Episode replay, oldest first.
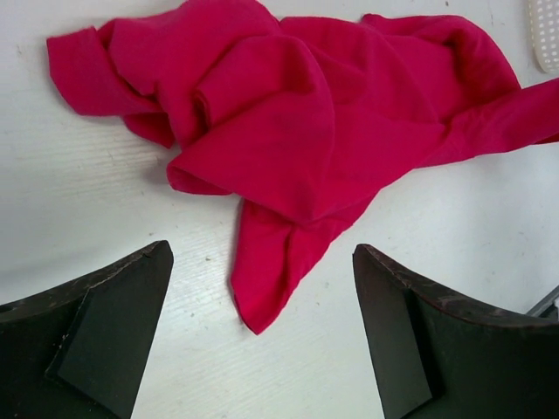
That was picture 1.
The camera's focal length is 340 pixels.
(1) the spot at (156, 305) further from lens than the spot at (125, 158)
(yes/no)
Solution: No.
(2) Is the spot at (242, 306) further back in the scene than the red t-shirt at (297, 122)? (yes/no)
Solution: Yes.
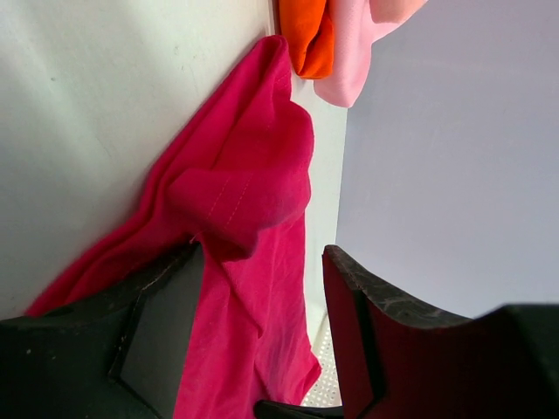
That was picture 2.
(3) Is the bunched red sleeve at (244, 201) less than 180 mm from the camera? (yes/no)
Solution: Yes.
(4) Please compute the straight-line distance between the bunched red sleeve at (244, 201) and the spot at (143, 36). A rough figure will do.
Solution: 60 mm.
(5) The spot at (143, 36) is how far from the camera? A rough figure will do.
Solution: 96 mm.
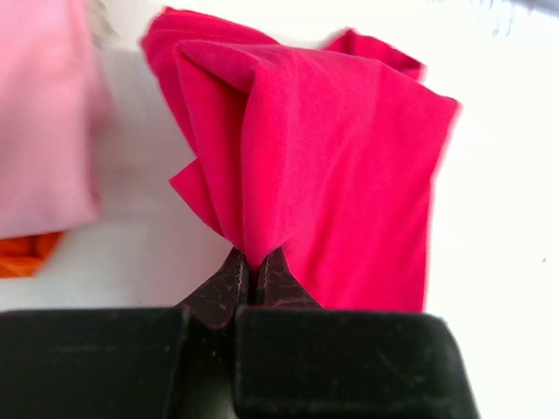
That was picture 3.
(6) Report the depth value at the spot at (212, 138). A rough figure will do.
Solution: 132 mm.
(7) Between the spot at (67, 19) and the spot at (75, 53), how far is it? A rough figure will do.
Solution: 15 mm.
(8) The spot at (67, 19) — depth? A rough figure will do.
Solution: 167 mm.
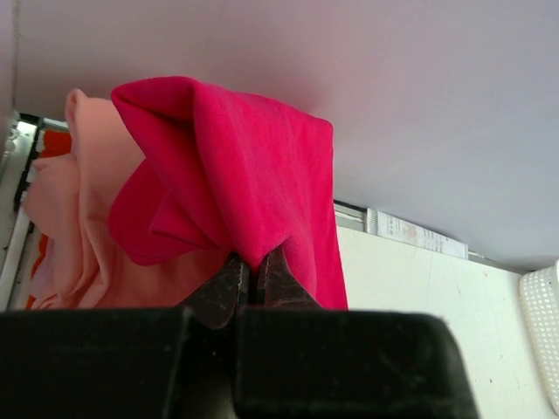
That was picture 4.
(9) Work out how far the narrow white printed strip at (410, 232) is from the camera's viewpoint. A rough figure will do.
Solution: 599 mm.
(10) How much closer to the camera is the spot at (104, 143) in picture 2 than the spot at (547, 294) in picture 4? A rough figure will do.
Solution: 637 mm.
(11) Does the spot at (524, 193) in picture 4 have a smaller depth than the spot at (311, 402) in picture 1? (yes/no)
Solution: No.
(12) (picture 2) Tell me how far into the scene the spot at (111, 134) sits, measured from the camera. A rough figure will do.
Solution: 94 mm.
